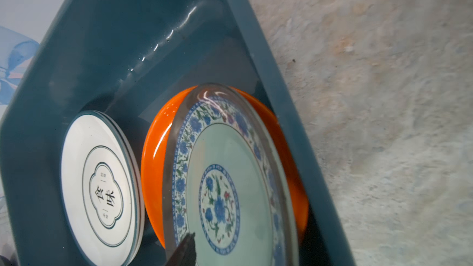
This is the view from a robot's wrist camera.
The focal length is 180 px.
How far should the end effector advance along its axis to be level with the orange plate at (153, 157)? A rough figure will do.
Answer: 9 centimetres
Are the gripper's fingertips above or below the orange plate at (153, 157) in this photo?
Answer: below
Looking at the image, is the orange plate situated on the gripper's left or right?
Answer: left
